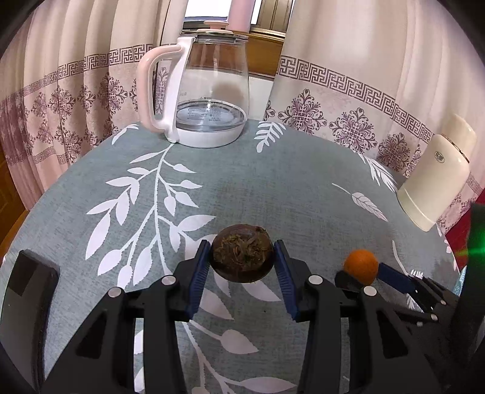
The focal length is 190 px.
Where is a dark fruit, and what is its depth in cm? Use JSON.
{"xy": [242, 257], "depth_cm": 10.6}
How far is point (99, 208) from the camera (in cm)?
15.8
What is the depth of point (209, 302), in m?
0.13
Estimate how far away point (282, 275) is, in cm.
9.3
